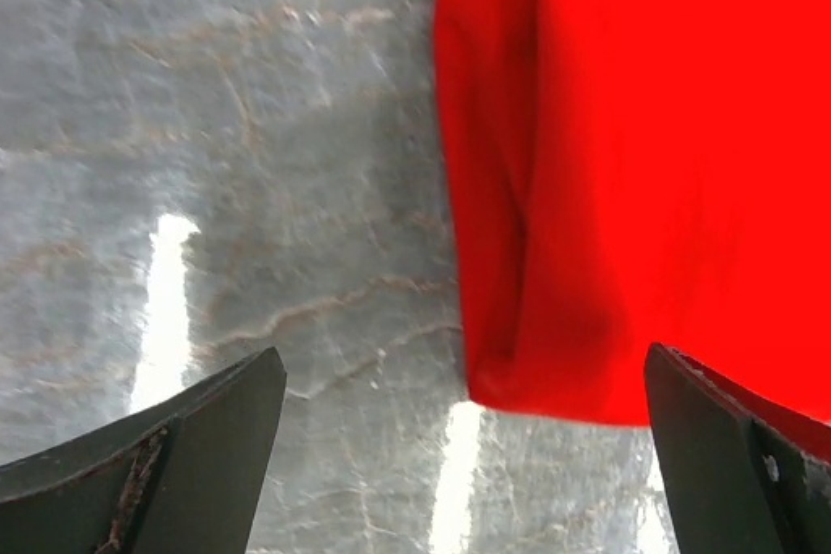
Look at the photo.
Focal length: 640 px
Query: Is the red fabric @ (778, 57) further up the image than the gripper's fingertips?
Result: yes
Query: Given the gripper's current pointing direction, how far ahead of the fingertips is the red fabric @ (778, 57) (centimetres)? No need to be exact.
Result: 9 centimetres
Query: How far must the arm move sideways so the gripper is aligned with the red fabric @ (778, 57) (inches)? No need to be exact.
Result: right: 4 inches
